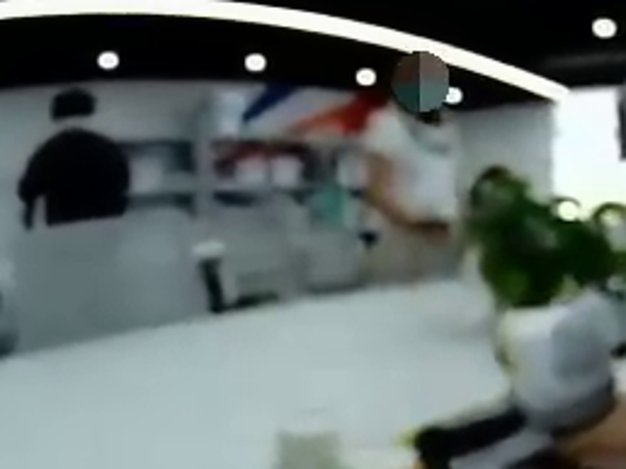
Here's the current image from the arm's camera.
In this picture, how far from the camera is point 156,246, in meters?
1.170

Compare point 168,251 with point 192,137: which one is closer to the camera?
point 168,251

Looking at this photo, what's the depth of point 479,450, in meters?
0.291

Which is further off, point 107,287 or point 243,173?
point 243,173

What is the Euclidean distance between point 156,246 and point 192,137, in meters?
4.636

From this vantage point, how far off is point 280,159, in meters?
6.098

